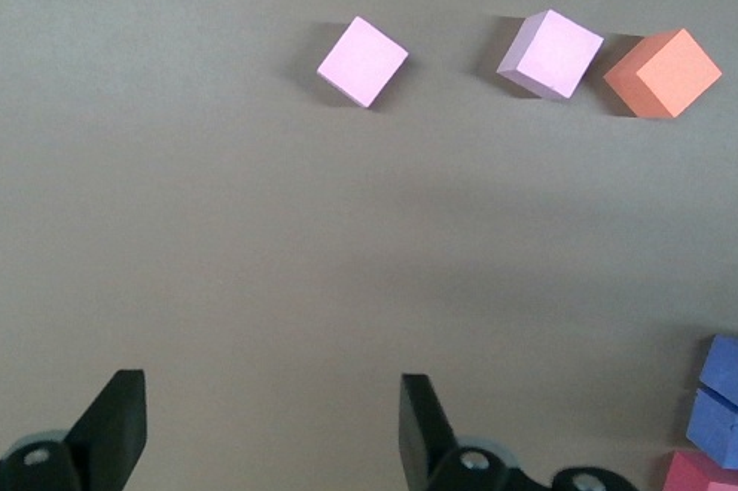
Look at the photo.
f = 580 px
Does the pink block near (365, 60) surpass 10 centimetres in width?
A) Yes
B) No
B) No
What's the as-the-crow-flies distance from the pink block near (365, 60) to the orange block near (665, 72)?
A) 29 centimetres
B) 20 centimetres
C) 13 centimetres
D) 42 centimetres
A) 29 centimetres
